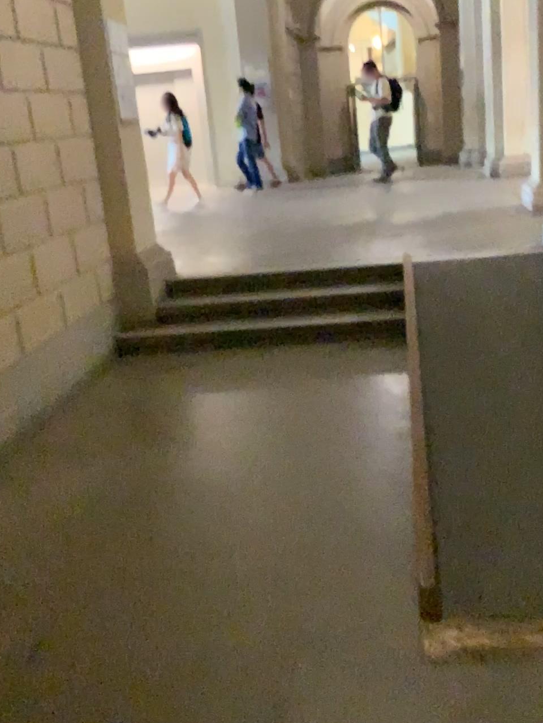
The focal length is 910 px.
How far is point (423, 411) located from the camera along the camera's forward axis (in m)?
3.98

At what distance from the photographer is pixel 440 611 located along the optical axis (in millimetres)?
2697

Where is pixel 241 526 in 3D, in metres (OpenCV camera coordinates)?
(-0.12, 0.63, 3.49)

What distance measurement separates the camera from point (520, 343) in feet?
15.4

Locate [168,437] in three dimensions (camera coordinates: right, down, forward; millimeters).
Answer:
(-513, 381, 4587)

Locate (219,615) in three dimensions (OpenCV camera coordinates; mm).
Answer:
(-162, 801, 2873)

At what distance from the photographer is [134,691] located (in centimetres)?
253

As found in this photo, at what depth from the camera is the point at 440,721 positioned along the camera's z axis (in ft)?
7.40

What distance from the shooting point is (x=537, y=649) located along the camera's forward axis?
8.13ft

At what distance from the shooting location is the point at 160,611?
2.94 metres

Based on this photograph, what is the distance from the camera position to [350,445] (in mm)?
4203

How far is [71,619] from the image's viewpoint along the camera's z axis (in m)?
2.96

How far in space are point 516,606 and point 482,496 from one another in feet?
2.20
